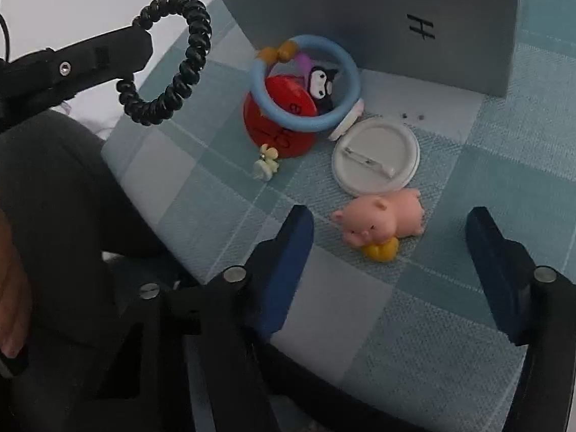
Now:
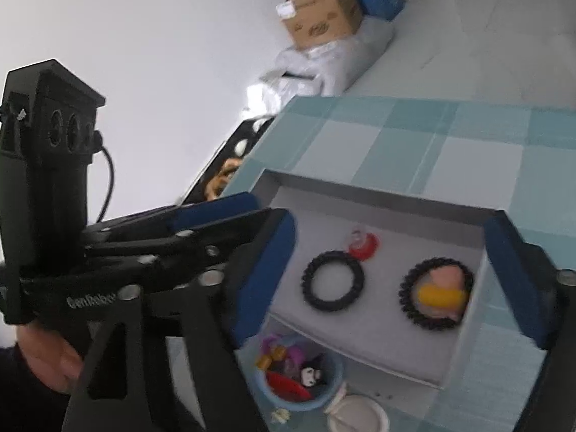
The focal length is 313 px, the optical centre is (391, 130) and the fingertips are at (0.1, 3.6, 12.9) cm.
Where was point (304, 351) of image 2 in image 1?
[315, 64]
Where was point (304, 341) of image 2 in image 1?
[317, 46]
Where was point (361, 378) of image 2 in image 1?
[382, 95]
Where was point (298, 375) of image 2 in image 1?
[306, 78]
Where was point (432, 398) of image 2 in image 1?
[478, 108]
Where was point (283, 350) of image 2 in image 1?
[292, 49]
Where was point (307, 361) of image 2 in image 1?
[319, 66]
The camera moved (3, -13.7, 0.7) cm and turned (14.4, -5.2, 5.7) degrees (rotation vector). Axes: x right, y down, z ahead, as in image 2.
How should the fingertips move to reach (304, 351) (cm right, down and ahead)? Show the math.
In image 1: (315, 64)
Lens distortion: too large to triangulate
Depth by eye ≈ 16.3 cm
Right of the camera ≈ -5.7 cm
Down from the camera ≈ 14.6 cm
From the fingertips = (right, down, depth) - fingertips = (-5.7, 14.6, 16.3) - (0.1, 3.6, 12.9) = (-5.8, 11.0, 3.4) cm
Between the fingers? no
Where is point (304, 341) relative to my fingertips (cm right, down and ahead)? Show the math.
In image 1: (317, 46)
Lens distortion: too large to triangulate
Depth by eye ≈ 17.0 cm
Right of the camera ≈ -5.9 cm
Down from the camera ≈ 14.2 cm
From the fingertips = (right, down, depth) - fingertips = (-5.9, 14.2, 17.0) - (0.1, 3.6, 12.9) = (-6.0, 10.6, 4.1) cm
Between the fingers? no
